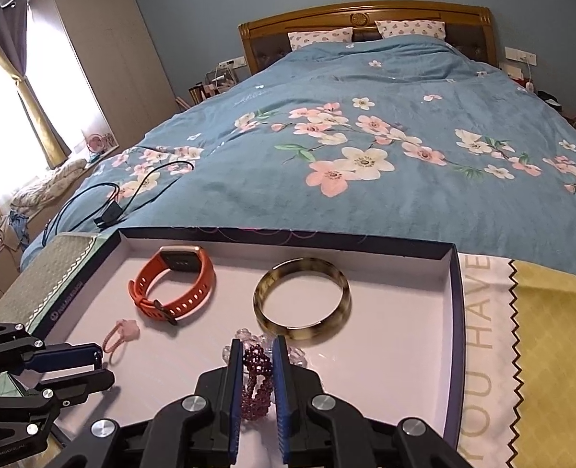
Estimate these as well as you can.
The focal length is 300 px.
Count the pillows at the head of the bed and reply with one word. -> Two
Is distance camera to the spot at 246,106 smaller than 2000mm? (yes/no) -> Yes.
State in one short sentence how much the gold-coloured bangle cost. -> I can't tell its price from the photo.
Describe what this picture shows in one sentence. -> A black gripper reaches over a white, dark-rimmed tray holding a gold-coloured bangle, a reddish-orange wristband and some beaded items, with a bed under a blue floral cover behind it.
